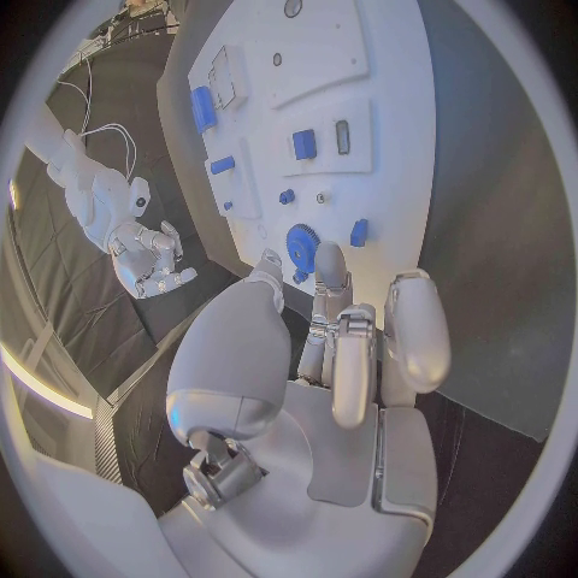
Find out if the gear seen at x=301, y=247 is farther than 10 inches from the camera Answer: No.
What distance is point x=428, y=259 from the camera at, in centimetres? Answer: In this image, the depth of point x=428, y=259 is roughly 12.5 centimetres.
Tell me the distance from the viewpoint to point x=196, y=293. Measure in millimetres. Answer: Point x=196, y=293 appears at a camera distance of 1275 millimetres.
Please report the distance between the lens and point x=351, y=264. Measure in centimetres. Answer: Looking through the camera, point x=351, y=264 is about 19.4 centimetres away.
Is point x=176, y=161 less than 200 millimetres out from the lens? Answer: No.
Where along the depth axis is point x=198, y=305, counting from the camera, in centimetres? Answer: The depth of point x=198, y=305 is 129.6 centimetres.
